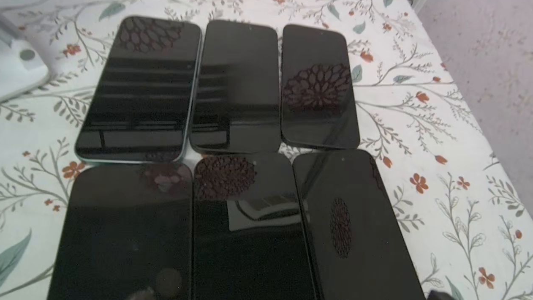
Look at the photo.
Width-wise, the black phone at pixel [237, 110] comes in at 7.2 centimetres.
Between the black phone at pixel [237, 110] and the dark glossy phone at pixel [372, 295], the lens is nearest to the dark glossy phone.
